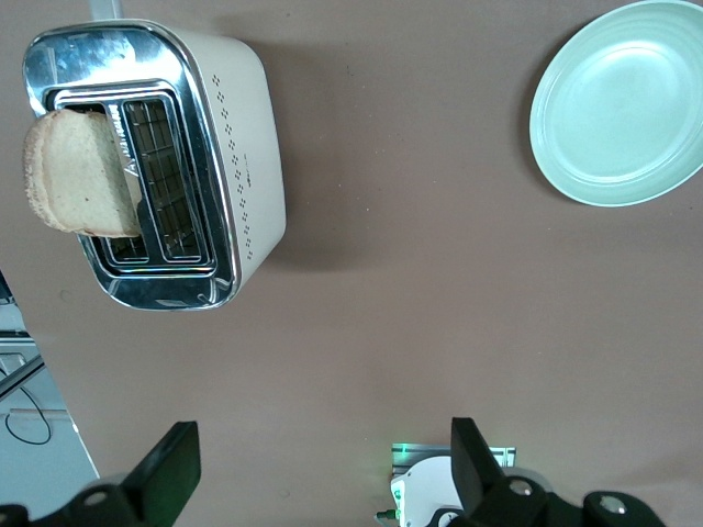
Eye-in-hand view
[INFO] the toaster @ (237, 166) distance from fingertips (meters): 0.287
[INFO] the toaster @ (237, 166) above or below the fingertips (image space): above
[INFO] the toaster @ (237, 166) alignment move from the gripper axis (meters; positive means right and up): (-0.097, 0.135)
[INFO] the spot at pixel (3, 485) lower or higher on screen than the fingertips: lower
